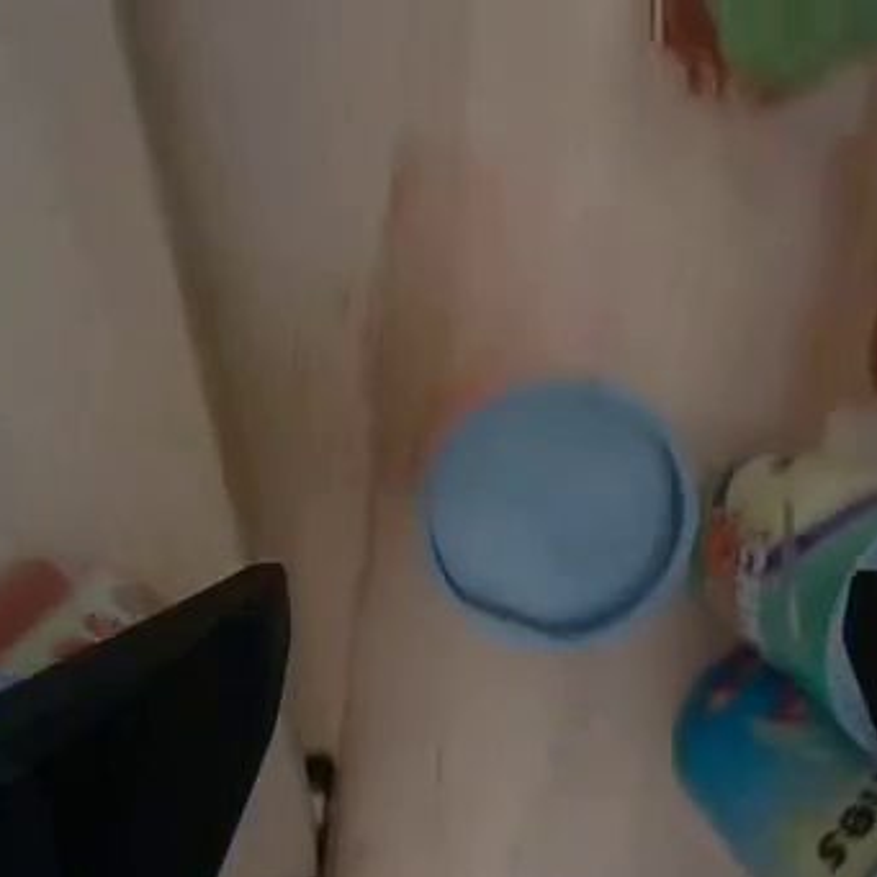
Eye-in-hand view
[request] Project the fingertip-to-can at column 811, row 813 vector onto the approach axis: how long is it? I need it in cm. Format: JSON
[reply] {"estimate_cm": 6.2}
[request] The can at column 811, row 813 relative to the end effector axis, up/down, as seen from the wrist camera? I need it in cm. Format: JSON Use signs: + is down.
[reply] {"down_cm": 9.0}
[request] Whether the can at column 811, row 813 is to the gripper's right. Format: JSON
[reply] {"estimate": true}
